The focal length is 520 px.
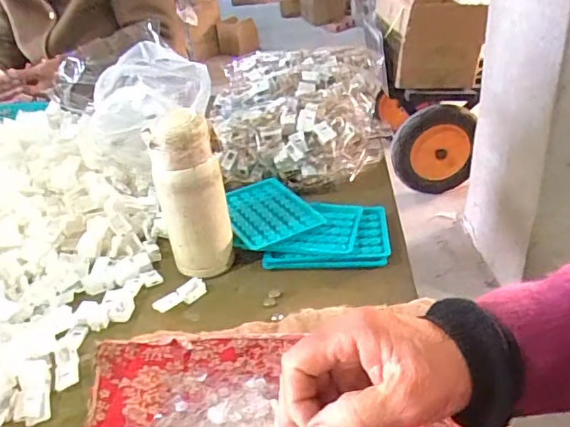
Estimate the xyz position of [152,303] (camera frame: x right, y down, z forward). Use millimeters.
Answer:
(-133, 91, 518)

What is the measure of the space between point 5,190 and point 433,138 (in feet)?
4.791

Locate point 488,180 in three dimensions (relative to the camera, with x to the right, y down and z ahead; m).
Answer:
(0.596, -0.096, 1.530)

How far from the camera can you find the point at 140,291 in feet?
1.805

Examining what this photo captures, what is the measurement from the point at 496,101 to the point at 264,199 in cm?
96.8

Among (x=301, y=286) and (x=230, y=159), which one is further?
(x=230, y=159)

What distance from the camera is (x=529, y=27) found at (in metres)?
1.133

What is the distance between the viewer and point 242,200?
62.9cm

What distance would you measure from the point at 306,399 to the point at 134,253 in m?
0.354

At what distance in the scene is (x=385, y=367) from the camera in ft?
0.954

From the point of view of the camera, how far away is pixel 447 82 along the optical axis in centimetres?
184.0

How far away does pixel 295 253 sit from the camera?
55.2 cm

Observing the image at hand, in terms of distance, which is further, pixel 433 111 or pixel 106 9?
pixel 433 111

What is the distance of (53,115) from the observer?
3.018ft

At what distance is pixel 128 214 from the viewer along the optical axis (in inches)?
25.08

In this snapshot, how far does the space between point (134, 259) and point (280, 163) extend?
8.47 inches

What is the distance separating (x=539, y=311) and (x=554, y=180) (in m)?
0.978

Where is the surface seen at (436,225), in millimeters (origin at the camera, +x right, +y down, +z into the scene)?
(507, 40, 1747)

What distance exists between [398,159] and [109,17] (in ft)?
3.485

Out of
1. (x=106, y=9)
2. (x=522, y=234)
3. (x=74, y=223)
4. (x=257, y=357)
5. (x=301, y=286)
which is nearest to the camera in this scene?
(x=257, y=357)

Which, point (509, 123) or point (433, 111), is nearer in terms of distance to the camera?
point (509, 123)

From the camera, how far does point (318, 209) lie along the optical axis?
0.604 meters

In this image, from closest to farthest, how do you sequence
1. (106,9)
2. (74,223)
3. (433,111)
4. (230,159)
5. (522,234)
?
1. (74,223)
2. (230,159)
3. (106,9)
4. (522,234)
5. (433,111)
